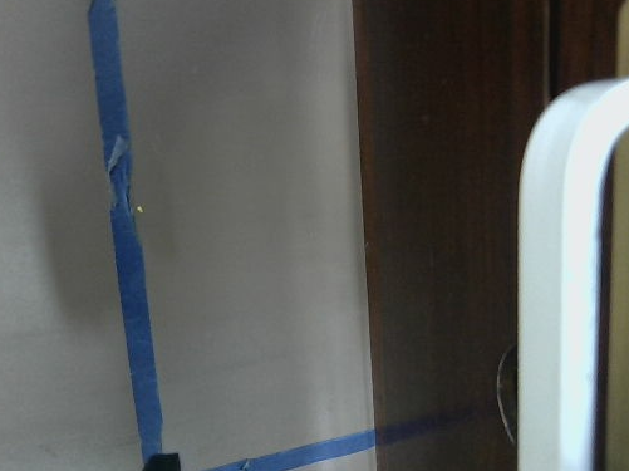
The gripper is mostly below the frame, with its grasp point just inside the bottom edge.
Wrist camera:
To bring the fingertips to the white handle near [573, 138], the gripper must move 3.9 cm to the right, 8.5 cm up and 3.7 cm back.
